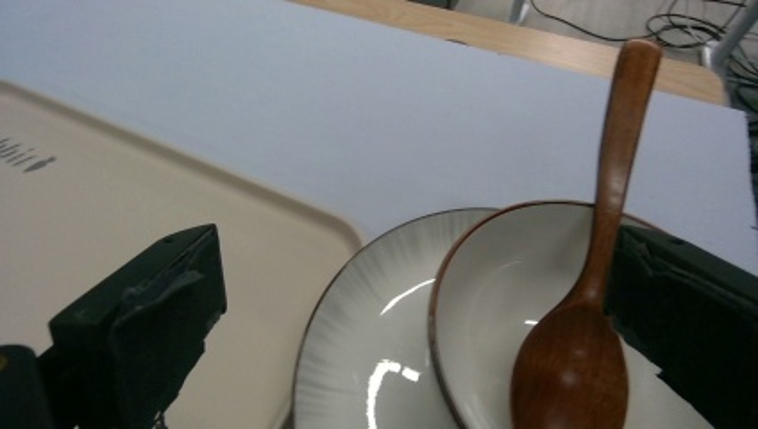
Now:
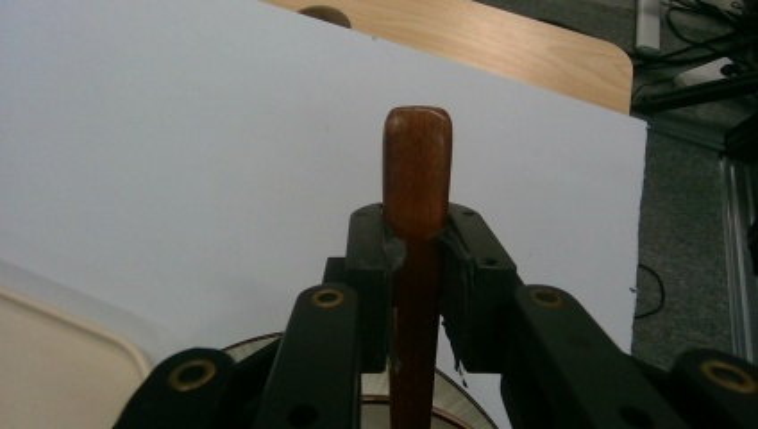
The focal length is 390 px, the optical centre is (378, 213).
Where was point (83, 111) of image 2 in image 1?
[293, 92]
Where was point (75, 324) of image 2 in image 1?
[304, 210]
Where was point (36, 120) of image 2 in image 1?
[262, 96]
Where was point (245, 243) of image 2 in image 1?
[418, 175]
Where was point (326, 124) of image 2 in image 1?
[471, 105]
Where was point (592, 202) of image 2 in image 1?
[702, 164]
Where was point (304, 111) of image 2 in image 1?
[453, 97]
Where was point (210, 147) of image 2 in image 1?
[385, 116]
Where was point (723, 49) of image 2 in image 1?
out of view
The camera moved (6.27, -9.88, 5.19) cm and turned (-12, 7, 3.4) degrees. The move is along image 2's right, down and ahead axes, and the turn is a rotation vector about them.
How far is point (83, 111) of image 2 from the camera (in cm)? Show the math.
Match in image 1: (293, 92)
Lens distortion: small
Without the rotation = (293, 92) rotated by (12, -7, -3.4) degrees = (220, -5)
Parallax in x = 220 - 83 = 137 px
Pixels from centre = 220 - 378 = -158 px
Depth = (focal length * move right - pixels from centre * move ahead) / parallax = (390 * 6.27 - (-158) * 5.19) / 137 = (2445.3 - (-820.02)) / 137 = 3265.32 / 137 = 23.8 cm
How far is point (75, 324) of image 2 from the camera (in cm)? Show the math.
Match in image 1: (304, 210)
Lens distortion: small
Without the rotation = (304, 210) rotated by (12, -7, -3.4) degrees = (248, 132)
Parallax in y = 132 - 324 = -192 px
Pixels from centre = 132 - 213 = -81 px
Depth = (focal length * move down - pixels from centre * move ahead) / parallax = (390 * (-9.88) - (-81) * 5.19) / (-192) = (-3853.2 - (-420.39)) / (-192) = -3432.81 / (-192) = 17.9 cm
